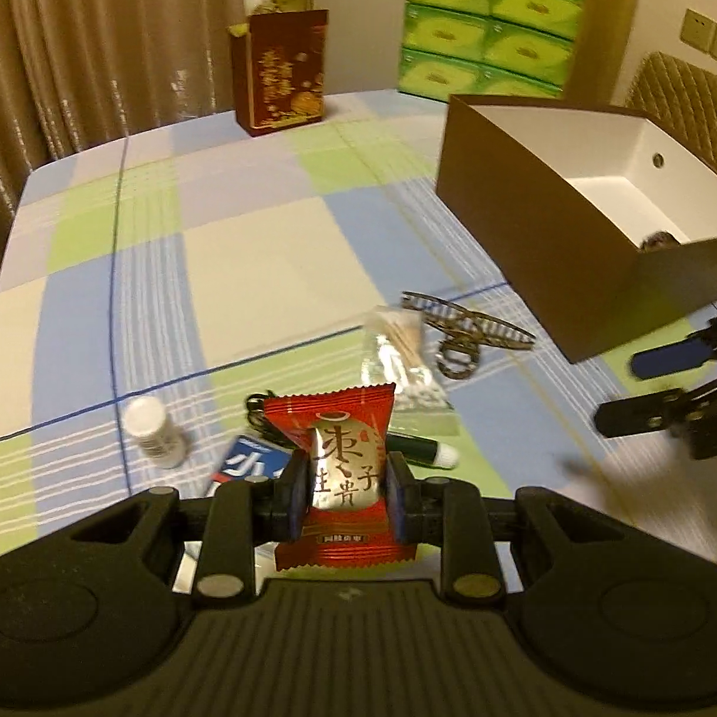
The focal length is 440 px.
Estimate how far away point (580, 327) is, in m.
0.290
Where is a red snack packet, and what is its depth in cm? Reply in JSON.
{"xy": [339, 427], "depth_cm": 15.0}
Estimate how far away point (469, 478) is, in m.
0.256
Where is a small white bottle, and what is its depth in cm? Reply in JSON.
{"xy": [147, 421], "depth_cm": 22.3}
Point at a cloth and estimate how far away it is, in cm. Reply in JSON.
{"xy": [241, 260], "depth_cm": 36.5}
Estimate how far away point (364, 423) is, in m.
0.152
